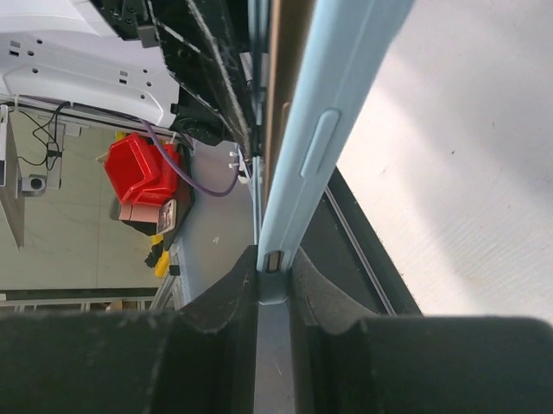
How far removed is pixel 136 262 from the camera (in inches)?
108.11

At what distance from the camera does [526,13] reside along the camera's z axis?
232 mm

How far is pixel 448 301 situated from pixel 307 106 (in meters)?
0.246

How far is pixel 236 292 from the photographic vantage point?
3.54 inches

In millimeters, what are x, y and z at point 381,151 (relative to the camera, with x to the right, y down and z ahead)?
(106, -58, 330)

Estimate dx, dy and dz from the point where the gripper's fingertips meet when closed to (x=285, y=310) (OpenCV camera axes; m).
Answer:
(0.016, 0.112, 0.279)

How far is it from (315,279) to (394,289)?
0.228 meters

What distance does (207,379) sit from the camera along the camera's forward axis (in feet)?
0.164

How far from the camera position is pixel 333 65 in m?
0.061

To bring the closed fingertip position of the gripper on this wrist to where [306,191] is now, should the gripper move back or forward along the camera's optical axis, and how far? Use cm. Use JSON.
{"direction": "back", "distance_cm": 5.9}

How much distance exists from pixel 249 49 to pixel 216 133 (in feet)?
1.135

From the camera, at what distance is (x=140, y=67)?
1.336 ft

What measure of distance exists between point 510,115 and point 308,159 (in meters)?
0.227

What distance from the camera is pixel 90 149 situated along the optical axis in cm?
318.0

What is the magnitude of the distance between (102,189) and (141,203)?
7.927ft

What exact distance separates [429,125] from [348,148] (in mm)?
97

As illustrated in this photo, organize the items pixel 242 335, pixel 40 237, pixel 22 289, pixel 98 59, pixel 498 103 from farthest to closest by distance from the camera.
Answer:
1. pixel 40 237
2. pixel 22 289
3. pixel 98 59
4. pixel 498 103
5. pixel 242 335

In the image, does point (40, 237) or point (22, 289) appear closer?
point (22, 289)

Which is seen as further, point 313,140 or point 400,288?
point 400,288

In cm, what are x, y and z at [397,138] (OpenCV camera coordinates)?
(11.7, -6.7, 31.5)

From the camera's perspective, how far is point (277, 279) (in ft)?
0.399

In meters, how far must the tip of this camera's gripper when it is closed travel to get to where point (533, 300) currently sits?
0.185

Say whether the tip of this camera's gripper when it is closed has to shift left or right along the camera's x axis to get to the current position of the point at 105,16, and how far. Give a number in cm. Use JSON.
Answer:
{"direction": "left", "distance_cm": 12.3}

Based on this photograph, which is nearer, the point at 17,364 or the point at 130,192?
the point at 17,364

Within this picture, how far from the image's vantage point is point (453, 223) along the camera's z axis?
0.260 meters

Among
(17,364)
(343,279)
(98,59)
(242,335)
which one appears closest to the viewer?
(17,364)

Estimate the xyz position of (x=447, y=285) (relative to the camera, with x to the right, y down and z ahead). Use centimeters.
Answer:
(13.6, 6.0, 25.9)
